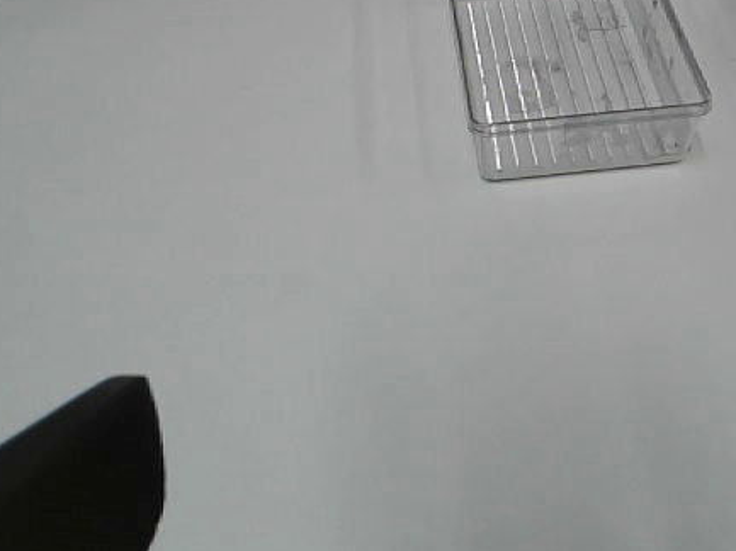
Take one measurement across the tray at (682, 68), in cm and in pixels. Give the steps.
Actual span ≈ 14.5 cm
Edge pixels: (460, 61), (682, 31)
Apparent span = √((682 - 460)² + (61 - 31)²) = 224 px
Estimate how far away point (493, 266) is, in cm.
44.3
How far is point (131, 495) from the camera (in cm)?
11.1
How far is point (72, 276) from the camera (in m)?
0.440
